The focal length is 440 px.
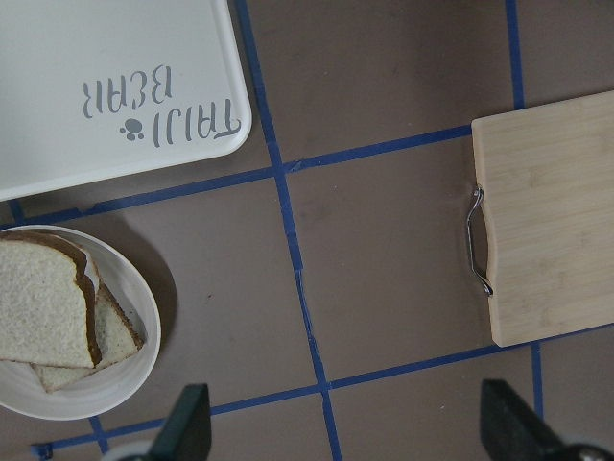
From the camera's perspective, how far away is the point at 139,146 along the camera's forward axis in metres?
0.416

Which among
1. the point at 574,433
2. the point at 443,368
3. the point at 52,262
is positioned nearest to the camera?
the point at 52,262

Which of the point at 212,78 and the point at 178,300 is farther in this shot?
the point at 178,300

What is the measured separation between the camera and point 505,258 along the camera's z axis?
449 mm

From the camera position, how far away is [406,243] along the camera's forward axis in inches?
17.93

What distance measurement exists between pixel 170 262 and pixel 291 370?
0.568 feet

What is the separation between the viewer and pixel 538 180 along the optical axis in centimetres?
43.1

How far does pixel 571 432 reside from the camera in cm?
52.4

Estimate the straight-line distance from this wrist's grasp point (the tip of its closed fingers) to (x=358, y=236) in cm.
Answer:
29.8

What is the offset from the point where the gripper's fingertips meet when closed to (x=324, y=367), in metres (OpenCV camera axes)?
(0.002, 0.092, 0.324)

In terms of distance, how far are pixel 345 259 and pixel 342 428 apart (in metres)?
0.201

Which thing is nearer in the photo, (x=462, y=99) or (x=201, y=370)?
(x=462, y=99)

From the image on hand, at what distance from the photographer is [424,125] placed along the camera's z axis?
42.8 cm

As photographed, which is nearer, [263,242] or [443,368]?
[263,242]

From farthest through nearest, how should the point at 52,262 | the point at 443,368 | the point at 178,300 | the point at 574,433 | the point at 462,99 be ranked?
the point at 574,433 → the point at 443,368 → the point at 178,300 → the point at 462,99 → the point at 52,262

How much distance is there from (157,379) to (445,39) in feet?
1.476

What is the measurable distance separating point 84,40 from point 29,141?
0.107 meters

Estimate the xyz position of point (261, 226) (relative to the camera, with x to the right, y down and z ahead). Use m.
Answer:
(-0.051, -0.001, 0.442)

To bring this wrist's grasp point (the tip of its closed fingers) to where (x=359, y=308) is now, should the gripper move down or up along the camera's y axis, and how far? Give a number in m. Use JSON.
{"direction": "down", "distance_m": 0.026}

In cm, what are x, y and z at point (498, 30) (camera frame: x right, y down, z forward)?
(17.2, -18.3, 41.1)

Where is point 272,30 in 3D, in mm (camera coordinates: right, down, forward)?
(-36, -178, 400)

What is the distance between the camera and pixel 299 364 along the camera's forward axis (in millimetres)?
481

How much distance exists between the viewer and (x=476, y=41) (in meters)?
0.413

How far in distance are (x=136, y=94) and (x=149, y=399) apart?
318 mm

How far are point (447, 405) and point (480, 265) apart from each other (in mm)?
169

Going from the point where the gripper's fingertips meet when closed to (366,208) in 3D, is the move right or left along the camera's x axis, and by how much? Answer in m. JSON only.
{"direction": "right", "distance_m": 0.042}

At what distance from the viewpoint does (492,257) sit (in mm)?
452
